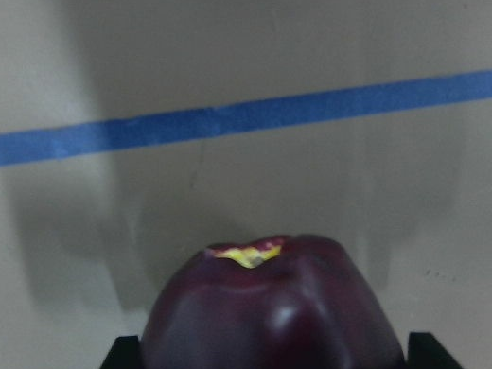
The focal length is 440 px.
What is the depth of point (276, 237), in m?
0.152
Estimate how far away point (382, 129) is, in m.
0.143
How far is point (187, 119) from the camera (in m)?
0.133
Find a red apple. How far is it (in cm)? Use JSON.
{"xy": [269, 324], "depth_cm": 13.4}
